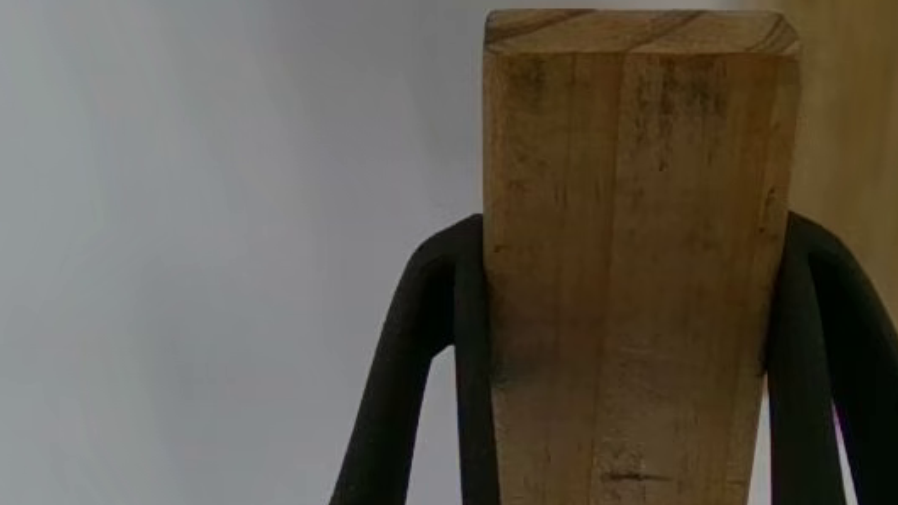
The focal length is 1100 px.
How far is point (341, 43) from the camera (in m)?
0.191
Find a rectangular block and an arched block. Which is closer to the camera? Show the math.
Rectangular block: pixel (636, 277), depth ≈ 11.8 cm
Arched block: pixel (897, 127), depth ≈ 15.3 cm
Comparison: 11.8 < 15.3
Closer to the camera: rectangular block
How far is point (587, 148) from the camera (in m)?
0.111
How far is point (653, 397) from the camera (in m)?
0.124
